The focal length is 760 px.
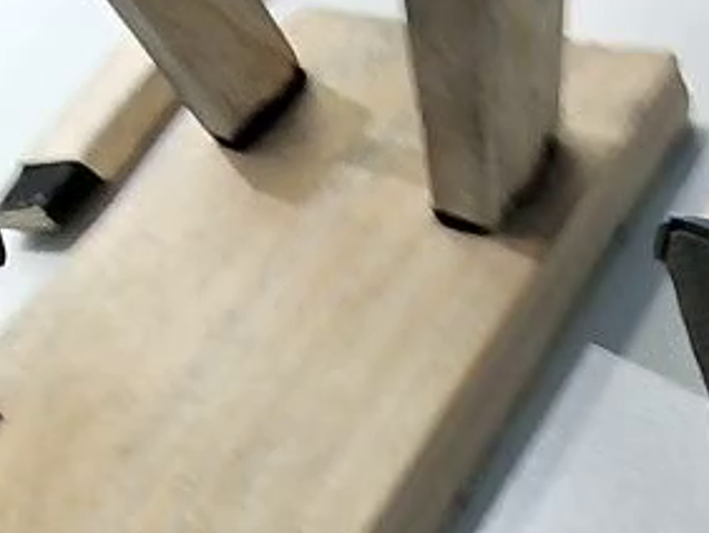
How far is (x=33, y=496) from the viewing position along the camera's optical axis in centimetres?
18.5

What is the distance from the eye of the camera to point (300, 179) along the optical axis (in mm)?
217

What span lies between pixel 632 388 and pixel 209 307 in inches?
4.09

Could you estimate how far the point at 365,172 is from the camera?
0.681 feet

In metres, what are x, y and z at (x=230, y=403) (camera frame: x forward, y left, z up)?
(0.180, 0.029, -0.031)

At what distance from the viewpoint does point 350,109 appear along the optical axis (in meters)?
0.227

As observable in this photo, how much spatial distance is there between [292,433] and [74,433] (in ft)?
0.200

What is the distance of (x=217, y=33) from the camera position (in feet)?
0.714

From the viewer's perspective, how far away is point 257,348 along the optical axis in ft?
0.612

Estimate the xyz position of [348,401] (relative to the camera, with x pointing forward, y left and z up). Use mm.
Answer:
(168, 1, -29)

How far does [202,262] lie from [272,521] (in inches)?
3.09

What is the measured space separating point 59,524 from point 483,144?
127 mm

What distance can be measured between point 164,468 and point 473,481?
0.226ft

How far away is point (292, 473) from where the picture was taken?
163mm

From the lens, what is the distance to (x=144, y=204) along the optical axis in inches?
9.30

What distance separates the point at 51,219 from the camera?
27.2cm

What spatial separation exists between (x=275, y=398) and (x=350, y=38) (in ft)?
0.421

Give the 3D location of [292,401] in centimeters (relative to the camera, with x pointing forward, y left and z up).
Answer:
(17.3, 1.4, -3.0)
